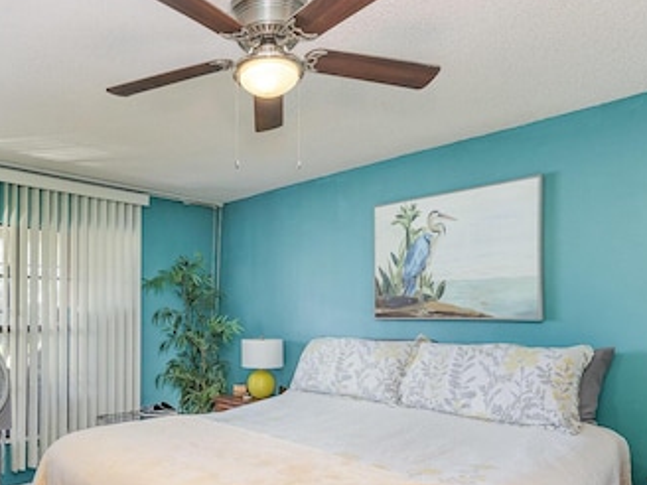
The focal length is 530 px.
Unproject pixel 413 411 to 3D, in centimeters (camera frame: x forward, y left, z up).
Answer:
(293, -47, -93)

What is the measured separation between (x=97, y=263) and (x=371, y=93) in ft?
8.41

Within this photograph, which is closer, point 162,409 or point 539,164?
point 539,164

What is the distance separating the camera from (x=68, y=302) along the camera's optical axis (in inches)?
151

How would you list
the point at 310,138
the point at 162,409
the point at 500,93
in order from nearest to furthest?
the point at 500,93 < the point at 310,138 < the point at 162,409

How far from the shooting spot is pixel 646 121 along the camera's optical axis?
9.97 ft

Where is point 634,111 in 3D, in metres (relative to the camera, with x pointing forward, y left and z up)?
(3.08, -1.50, 0.62)

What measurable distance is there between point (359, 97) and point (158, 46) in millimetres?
1076

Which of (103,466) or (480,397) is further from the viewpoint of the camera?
(480,397)

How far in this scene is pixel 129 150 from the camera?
136 inches

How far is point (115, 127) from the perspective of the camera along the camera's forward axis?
3.03 meters

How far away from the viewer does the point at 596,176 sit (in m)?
3.14

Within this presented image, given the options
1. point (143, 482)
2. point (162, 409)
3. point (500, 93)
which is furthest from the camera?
point (162, 409)

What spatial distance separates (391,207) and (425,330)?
34.3 inches

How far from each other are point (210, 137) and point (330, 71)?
1.53m

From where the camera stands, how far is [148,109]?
9.22 feet

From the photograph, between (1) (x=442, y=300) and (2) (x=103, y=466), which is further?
(1) (x=442, y=300)

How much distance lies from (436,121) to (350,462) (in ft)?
6.61

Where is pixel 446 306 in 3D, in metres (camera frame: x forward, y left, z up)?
(3.51, -0.74, -0.42)

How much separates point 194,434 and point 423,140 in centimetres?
231

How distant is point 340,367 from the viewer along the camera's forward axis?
3417mm

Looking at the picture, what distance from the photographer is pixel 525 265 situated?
3.26 metres

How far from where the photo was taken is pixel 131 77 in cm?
244
